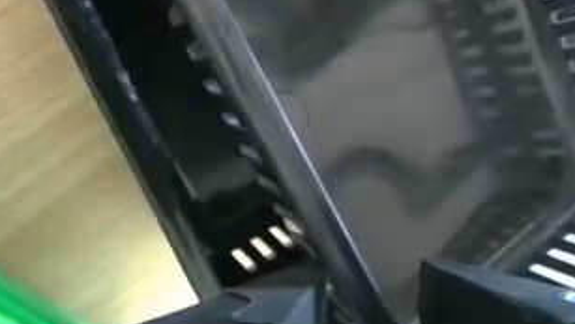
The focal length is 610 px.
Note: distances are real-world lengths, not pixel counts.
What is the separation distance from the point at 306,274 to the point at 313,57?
0.123 m

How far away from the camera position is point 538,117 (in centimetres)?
24.6

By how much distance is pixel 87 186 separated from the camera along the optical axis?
0.196m

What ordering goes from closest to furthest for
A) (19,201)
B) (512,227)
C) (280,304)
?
(280,304)
(19,201)
(512,227)

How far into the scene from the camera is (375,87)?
217mm

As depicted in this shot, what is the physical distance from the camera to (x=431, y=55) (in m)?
0.227

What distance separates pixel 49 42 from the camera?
6.91 inches

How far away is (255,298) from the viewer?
0.254 feet

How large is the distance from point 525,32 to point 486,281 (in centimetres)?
19.1

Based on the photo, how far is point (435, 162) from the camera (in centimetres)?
22.9

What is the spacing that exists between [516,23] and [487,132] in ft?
0.149

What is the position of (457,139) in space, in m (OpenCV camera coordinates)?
(0.066, -0.009, 0.233)

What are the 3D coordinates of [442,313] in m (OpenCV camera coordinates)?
(0.022, 0.021, 0.083)

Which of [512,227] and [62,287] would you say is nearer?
[62,287]

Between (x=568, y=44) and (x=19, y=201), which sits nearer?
(x=19, y=201)

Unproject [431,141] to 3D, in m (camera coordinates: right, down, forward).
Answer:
(0.055, -0.008, 0.229)

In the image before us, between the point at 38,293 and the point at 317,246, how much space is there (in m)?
0.135

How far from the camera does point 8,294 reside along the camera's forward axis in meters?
0.121

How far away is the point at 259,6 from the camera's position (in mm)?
195

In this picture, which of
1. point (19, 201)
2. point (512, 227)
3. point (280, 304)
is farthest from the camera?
point (512, 227)

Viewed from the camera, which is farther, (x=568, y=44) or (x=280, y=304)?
(x=568, y=44)

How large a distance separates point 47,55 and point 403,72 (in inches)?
4.72

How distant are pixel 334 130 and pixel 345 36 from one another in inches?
1.28
